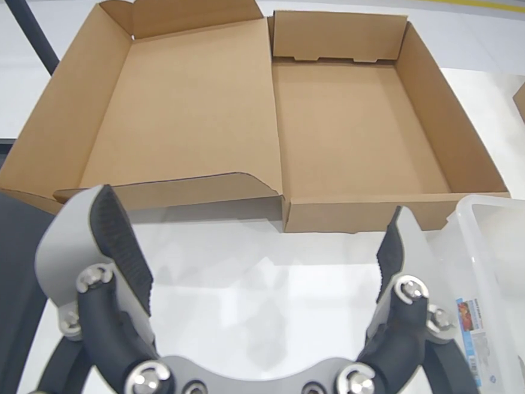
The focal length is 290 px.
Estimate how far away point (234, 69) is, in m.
0.352
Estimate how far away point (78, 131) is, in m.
0.309
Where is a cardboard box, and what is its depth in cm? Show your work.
Position in the image: (169, 101)
Edge pixels: (47, 88), (470, 123)
Size in pixels = √((470 - 47)² + (123 - 88)²) = 424 px
Actual size ≈ 45.9 cm
Depth = focal length · actual size / size in pixels = 290 · 45.9 / 424 = 31.4 cm
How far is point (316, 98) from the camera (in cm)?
40.8
